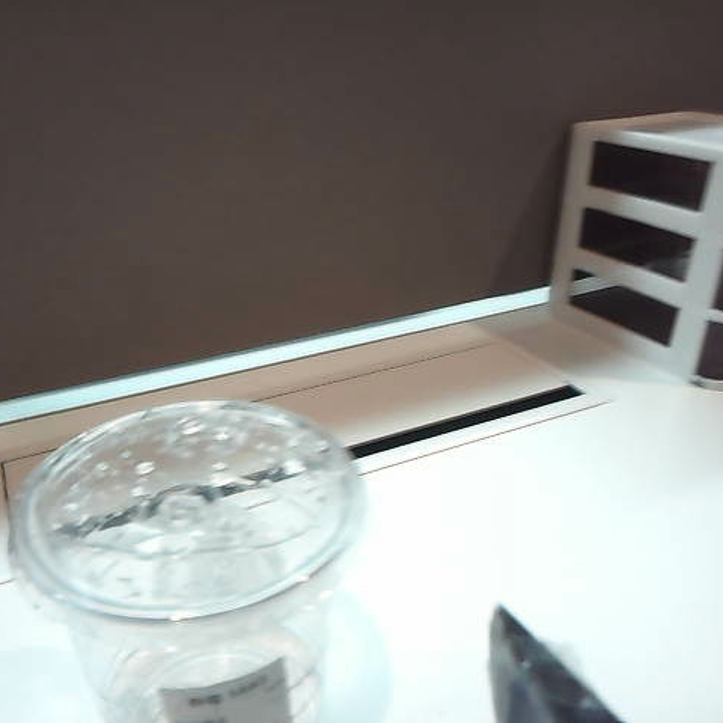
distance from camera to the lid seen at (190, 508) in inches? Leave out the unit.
7.1
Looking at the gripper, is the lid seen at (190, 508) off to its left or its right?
left
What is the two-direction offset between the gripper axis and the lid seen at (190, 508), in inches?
0.6 to the left and 1.6 down
